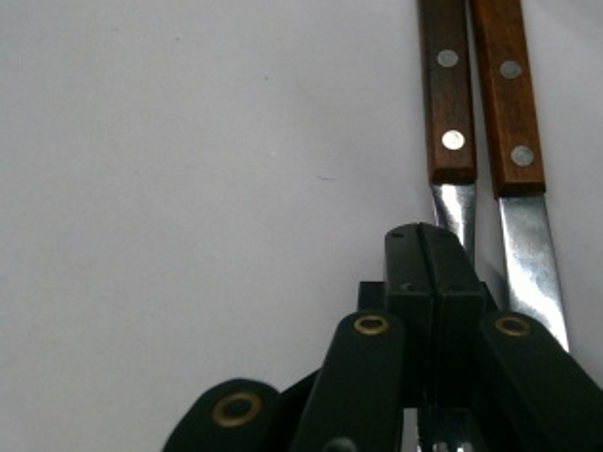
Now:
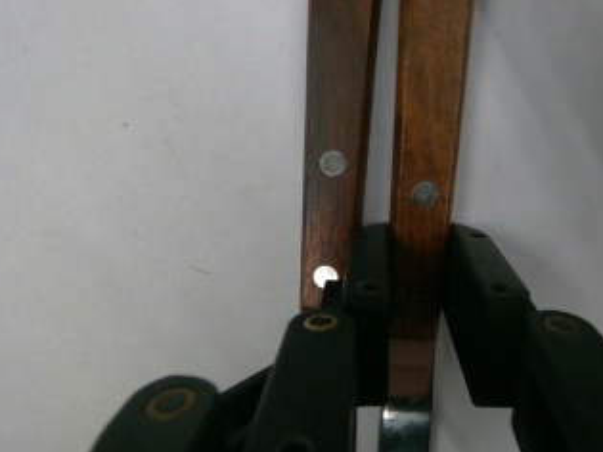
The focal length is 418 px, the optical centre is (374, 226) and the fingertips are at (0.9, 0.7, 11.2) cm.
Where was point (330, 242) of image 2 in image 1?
[454, 112]
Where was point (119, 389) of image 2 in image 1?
[238, 314]
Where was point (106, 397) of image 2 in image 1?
[223, 325]
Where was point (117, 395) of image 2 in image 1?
[235, 323]
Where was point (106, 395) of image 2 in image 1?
[224, 323]
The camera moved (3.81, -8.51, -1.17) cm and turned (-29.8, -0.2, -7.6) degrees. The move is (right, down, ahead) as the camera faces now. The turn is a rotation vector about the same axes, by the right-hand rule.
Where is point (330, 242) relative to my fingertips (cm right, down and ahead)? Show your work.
Same point in image 1: (454, 112)
Lens distortion: small
Corrected for the turn = (454, 112) rotated by (29.8, 0.2, 7.6) degrees = (522, -173)
Disparity in y = -173 - 242 = -415 px
Pixels from centre = -173 - 226 = -399 px
Depth = (focal length * move down - pixels from centre * move ahead) / disparity = (418 * (-8.51) - (-399) * (-1.17)) / (-415) = (-3557.18 - 466.83) / (-415) = -4024.01 / (-415) = 9.7 cm
Right of the camera = (x - centre x) * depth / focal length = (330 - 374) * 9.7 / 418 = -1.0 cm
Down from the camera = (y - centre y) * depth / focal length = (242 - 226) * 9.7 / 418 = 0.4 cm
Offset = (right, down, depth) - fingertips = (-1.0, 0.4, 9.7) - (0.9, 0.7, 11.2) = (-1.9, -0.3, -1.5) cm
Between the fingers? yes
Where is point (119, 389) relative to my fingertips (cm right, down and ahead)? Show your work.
Same point in image 1: (238, 314)
Lens distortion: small
Corrected for the turn = (238, 314) rotated by (29.8, 0.2, 7.6) degrees = (239, 71)
Disparity in y = 71 - 389 = -318 px
Pixels from centre = 71 - 226 = -155 px
Depth = (focal length * move down - pixels from centre * move ahead) / disparity = (418 * (-8.51) - (-155) * (-1.17)) / (-318) = (-3557.18 - 181.35) / (-318) = -3738.53 / (-318) = 11.8 cm
Right of the camera = (x - centre x) * depth / focal length = (119 - 374) * 11.8 / 418 = -7.2 cm
Down from the camera = (y - centre y) * depth / focal length = (389 - 226) * 11.8 / 418 = 4.6 cm
Offset = (right, down, depth) - fingertips = (-7.2, 4.6, 11.8) - (0.9, 0.7, 11.2) = (-8.1, 3.9, 0.6) cm
Between the fingers? no
